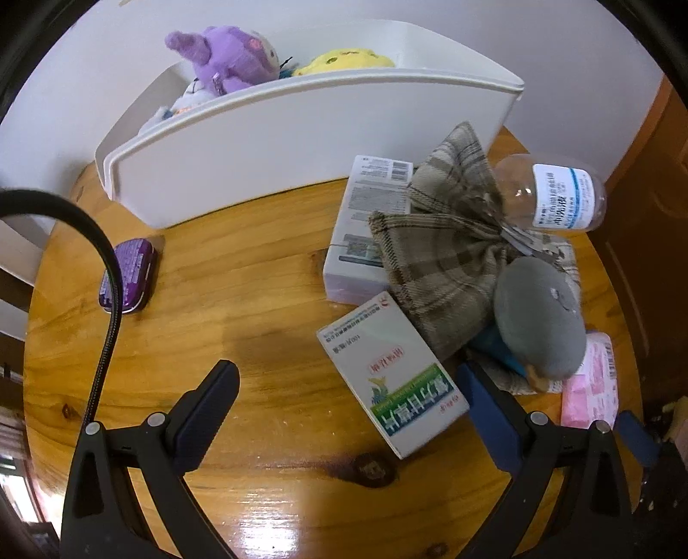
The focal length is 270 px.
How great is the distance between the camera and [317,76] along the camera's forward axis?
12.5cm

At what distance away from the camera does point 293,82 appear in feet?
0.41

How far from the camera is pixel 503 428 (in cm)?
6.5

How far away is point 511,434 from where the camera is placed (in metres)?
0.06

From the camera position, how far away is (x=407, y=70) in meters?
0.13

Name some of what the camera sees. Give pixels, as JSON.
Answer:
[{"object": "purple plush", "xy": [224, 56]}, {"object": "white storage bin", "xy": [301, 142]}, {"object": "grey plush toy", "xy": [538, 318]}, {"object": "plaid cloth pouch", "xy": [447, 258]}, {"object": "wooden bench", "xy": [241, 301]}, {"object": "small purple tin", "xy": [129, 275]}]

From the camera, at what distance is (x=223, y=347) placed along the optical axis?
0.578ft
